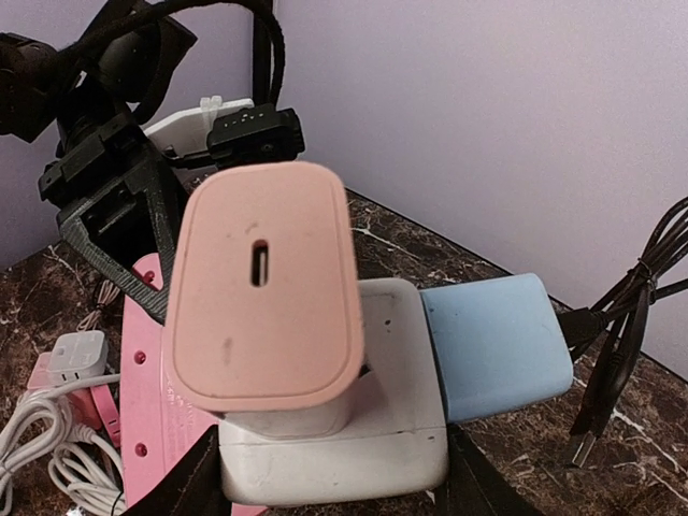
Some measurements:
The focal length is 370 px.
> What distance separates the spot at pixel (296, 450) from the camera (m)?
Depth: 0.075 m.
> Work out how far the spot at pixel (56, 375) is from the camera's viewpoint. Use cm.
23.9 cm, roughly.
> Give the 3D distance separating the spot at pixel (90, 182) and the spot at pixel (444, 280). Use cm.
Roughly 47.3 cm.
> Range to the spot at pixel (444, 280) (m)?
The camera is 0.527 m from the spot at pixel (444, 280).
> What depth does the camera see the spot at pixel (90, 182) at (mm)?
I'd estimate 157 mm.
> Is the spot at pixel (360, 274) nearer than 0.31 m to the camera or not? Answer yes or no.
no
